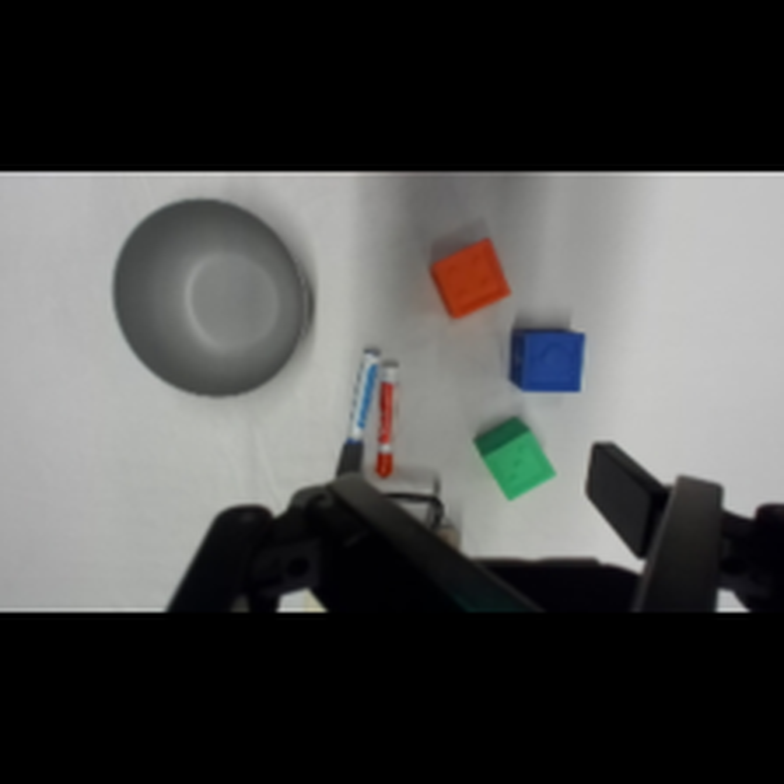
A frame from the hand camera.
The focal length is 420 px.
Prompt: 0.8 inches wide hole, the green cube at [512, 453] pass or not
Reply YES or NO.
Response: NO

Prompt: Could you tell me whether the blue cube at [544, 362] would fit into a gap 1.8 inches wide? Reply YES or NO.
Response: NO

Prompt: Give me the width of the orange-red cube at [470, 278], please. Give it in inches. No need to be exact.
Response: Best guess: 2 inches.

